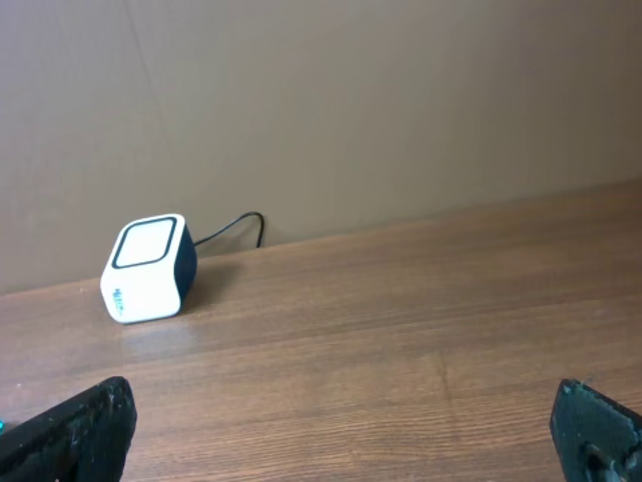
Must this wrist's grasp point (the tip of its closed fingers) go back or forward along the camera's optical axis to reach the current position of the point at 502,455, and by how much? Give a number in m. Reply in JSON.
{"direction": "forward", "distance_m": 0.175}

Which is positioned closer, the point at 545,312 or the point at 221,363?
the point at 545,312

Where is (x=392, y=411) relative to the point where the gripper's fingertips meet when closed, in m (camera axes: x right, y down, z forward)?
(0.049, 0.093, 0.228)

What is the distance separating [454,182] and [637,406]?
15.07 inches

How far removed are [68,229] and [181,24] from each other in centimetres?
34.3

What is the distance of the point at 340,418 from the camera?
327 millimetres

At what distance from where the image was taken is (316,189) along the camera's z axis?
0.619m

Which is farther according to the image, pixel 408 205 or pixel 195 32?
pixel 408 205

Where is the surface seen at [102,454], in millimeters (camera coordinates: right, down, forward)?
(-42, 41, 86)

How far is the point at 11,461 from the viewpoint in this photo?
64 mm

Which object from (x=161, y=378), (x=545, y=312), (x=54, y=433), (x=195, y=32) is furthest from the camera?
(x=195, y=32)

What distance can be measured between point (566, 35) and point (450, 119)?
0.559 ft

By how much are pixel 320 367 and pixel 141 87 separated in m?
0.425

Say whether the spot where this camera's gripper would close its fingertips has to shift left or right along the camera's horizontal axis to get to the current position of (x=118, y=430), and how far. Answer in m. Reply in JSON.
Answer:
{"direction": "left", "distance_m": 0.046}

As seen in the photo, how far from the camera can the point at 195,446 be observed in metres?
0.334

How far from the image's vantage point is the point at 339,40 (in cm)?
53.2

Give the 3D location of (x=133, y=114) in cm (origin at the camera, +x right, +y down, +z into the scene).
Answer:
(-24.6, -16.6, 58.1)

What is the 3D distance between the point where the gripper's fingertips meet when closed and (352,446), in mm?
236

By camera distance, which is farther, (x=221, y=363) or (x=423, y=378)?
(x=221, y=363)

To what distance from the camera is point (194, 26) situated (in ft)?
1.739

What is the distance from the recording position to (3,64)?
22.03 inches

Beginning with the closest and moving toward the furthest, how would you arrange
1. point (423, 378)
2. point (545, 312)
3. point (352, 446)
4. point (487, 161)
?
point (352, 446)
point (423, 378)
point (545, 312)
point (487, 161)

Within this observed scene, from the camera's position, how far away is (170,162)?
60.9cm

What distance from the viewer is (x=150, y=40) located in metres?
0.540

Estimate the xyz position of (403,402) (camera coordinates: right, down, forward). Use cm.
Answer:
(6.3, 12.3, 32.8)

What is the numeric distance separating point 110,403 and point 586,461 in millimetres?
93
